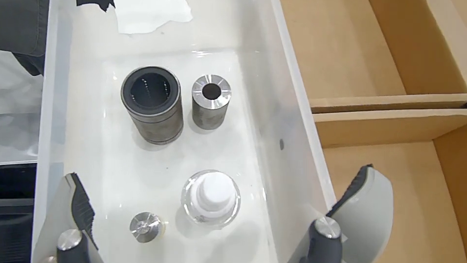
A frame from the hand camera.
<question>What's the grasp width for the small metal knob in mm? Return JSON.</question>
<answer>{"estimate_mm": 24}</answer>
<question>the depth at the small metal knob in mm? Return JSON.</question>
<answer>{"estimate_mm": 191}</answer>
<question>Estimate the real-world distance between the smaller steel cylinder located at [210, 102] and the small metal knob located at [145, 226]. (Unit: mm) Return JSON.</question>
<answer>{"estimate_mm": 124}</answer>
<question>Please tell me the depth of the smaller steel cylinder as seen from the camera. (Unit: mm) Return JSON.</question>
<answer>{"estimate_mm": 220}</answer>
